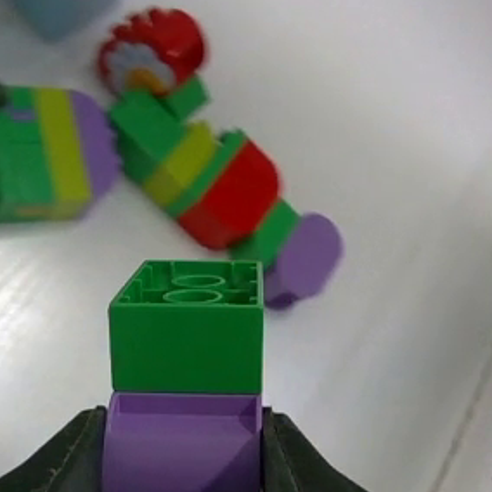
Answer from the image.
Would shifting the small purple plastic brick seen at (298, 276) a little to the left in the picture bring it closer to the green brick seen at (186, 316) there?
Yes
If the picture were gradually cropped from its right side, which of the small purple plastic brick seen at (298, 276) or the green brick seen at (186, 316) would survive longer?
The green brick
Suppose you list the objects from nearest to farthest relative to the camera. Is the small purple plastic brick seen at (298, 276) listed earlier than the green brick seen at (186, 316)?
No
